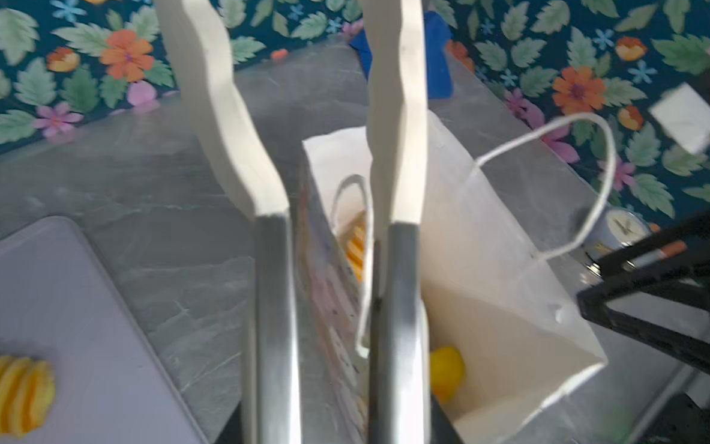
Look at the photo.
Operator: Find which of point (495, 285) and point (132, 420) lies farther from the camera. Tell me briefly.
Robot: Point (132, 420), I'd say.
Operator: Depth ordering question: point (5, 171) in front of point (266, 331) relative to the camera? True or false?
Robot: False
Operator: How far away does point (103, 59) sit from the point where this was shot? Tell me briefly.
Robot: Approximately 0.546 meters.
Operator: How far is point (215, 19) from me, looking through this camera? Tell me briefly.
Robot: 0.082 meters.
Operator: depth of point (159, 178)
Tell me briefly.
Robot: 0.561 meters or so.
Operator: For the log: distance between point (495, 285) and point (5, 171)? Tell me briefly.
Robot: ~0.636 meters
